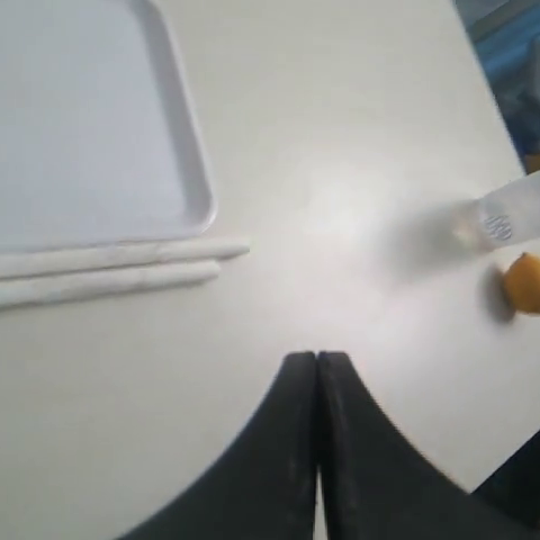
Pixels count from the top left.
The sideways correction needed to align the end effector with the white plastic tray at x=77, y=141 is 14.1cm to the left.
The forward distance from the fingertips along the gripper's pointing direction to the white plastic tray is 23.2cm.
